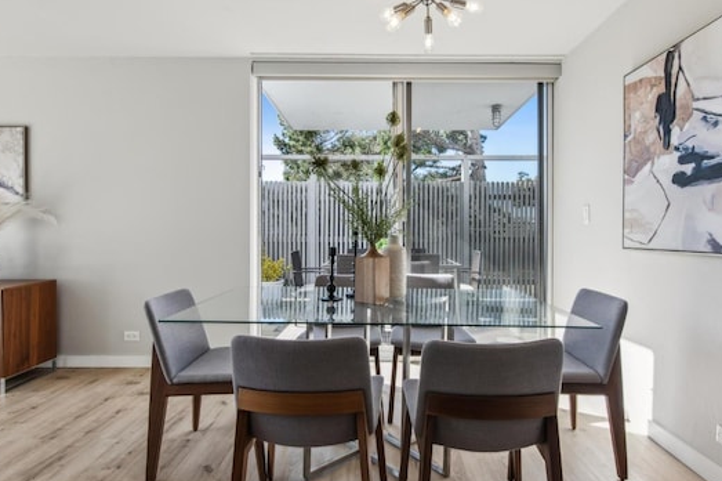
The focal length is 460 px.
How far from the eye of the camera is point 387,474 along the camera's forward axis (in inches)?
82.7

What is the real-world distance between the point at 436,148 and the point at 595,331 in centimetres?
219

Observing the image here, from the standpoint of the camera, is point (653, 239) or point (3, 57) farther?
point (3, 57)

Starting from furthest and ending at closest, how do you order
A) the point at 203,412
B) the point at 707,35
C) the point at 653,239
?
the point at 203,412 > the point at 653,239 > the point at 707,35

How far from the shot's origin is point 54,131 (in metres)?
3.81

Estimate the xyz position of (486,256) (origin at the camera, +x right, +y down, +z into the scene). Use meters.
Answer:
(1.09, 0.14, 3.94)

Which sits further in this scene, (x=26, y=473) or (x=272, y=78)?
(x=272, y=78)

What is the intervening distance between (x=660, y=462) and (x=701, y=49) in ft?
6.42

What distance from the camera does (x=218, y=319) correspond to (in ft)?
6.18

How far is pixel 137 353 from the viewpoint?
3839mm

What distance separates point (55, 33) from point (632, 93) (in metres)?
3.85

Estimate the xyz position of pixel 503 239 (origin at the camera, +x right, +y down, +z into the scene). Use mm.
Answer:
(1222, -7, 3916)

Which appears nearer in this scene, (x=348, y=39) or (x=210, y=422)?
(x=210, y=422)

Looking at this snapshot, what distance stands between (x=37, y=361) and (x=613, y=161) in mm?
4347

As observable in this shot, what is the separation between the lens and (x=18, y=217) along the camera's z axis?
12.5ft

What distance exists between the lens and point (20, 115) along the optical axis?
3805 millimetres

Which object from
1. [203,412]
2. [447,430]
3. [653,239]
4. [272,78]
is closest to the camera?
[447,430]

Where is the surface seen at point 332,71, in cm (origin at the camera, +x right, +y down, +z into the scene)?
(-23, -136, 371)

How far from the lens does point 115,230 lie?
381 centimetres

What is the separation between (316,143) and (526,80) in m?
1.82

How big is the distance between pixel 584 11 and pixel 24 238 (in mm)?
4466

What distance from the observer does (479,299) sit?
240 centimetres

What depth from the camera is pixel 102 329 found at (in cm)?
383
